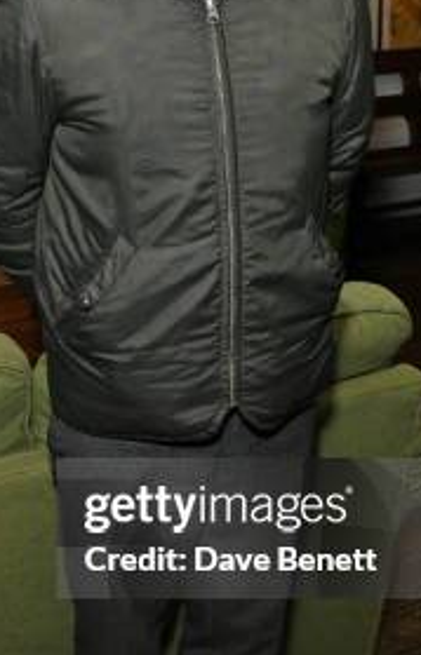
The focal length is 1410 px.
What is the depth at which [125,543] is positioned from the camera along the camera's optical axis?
2162 millimetres

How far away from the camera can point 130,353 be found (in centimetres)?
202

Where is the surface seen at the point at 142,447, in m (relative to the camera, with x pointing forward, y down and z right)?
(2.10, 0.18, -0.10)

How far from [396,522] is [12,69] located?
1339 millimetres

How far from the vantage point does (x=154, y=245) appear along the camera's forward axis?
6.58 feet

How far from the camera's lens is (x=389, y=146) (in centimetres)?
775

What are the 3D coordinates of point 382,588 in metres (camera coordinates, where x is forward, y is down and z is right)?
(2.91, 0.53, 0.35)

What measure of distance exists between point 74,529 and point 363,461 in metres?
0.72

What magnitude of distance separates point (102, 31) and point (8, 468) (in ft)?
2.51

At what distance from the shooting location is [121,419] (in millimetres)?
2065

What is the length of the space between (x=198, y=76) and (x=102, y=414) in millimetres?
513

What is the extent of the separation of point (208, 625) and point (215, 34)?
924mm

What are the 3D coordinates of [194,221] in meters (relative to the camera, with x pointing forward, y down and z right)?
(2.01, -0.15, -0.02)

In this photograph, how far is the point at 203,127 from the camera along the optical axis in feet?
6.56

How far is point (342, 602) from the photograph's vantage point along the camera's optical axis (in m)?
2.87

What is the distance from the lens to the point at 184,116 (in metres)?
1.99

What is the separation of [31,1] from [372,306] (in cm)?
102

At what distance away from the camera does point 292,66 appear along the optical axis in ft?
6.79
